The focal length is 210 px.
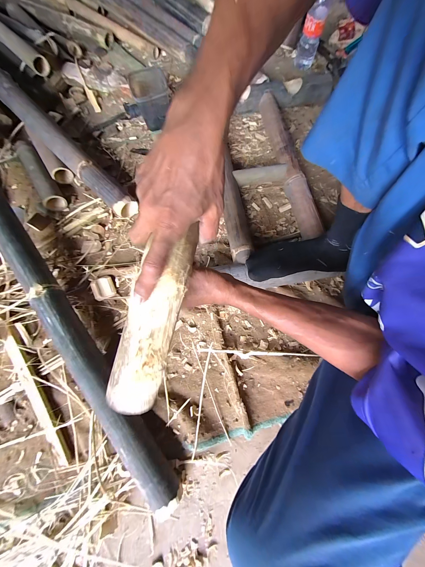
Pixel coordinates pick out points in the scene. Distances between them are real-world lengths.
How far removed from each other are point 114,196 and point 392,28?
0.568 meters

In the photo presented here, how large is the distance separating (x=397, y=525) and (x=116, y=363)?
1.037 ft

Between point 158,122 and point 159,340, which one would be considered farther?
point 158,122

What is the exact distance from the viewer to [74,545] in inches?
15.98

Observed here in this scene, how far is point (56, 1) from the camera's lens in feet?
2.784

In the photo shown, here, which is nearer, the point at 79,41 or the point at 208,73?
the point at 208,73

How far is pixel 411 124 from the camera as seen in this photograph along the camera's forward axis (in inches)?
6.19

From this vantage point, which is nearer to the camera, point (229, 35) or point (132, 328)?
point (229, 35)

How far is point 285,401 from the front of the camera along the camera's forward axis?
0.470 meters

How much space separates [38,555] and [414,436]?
0.658 meters

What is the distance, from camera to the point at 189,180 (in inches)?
7.43

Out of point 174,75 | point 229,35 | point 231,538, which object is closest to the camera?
point 229,35

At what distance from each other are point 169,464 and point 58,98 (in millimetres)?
1164

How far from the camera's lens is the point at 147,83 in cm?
63.4

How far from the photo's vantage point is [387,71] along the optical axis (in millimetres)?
163

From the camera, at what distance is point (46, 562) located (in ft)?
1.342

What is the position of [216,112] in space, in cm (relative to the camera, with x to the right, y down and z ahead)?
(0.4, -14.4, 16.8)

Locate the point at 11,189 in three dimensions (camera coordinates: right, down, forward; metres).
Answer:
(-0.619, -0.295, 0.649)

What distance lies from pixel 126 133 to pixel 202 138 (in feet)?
2.378

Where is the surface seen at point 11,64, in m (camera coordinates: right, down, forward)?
(-0.677, -0.742, 0.691)

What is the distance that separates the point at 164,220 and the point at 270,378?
440mm

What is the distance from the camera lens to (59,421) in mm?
459

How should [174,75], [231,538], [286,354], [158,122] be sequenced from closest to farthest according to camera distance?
1. [231,538]
2. [286,354]
3. [158,122]
4. [174,75]
